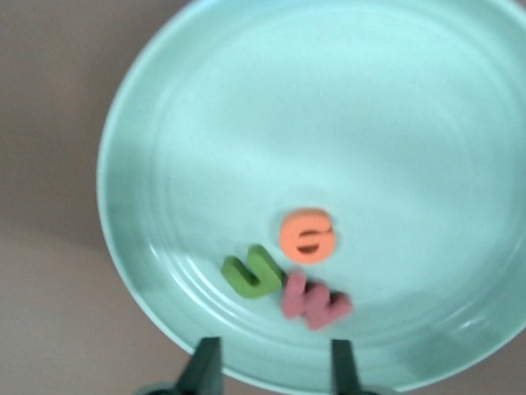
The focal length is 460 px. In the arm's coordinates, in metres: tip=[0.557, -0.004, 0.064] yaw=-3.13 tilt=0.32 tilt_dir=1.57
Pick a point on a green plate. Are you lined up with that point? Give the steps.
Green plate: at (370, 87)
Spot straight below the gripper: (283, 275)
Error right in the picture ≈ 0.037 m
Error up in the picture ≈ 0.088 m
Picture right, in the arm's axes = (cos(yaw), sin(yaw)) = (cos(-3.13), sin(-3.13)) = (-1.000, -0.012)
Picture up, in the arm's axes = (-sin(yaw), cos(yaw)) = (0.012, -1.000)
Move = error right × picture right + error up × picture up = 0.037 × (-1.000, -0.012) + 0.088 × (0.012, -1.000) = (-0.036, -0.088) m
Goal = tip + move = (0.557, -0.004) + (-0.036, -0.088) = (0.521, -0.092) m
Length of the move = √((-0.036)² + (-0.088)²) = 0.095 m
Lined up (within 0.02 m)? 0.095 ≥ 0.02, so no
